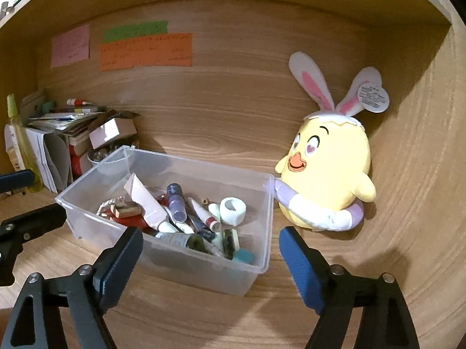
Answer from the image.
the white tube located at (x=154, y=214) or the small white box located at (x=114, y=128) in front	The white tube
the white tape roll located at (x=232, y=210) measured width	3.8 cm
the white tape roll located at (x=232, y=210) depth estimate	28.1 cm
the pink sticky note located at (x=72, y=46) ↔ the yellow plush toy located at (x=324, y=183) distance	57.0 cm
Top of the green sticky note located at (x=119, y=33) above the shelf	30.1 cm
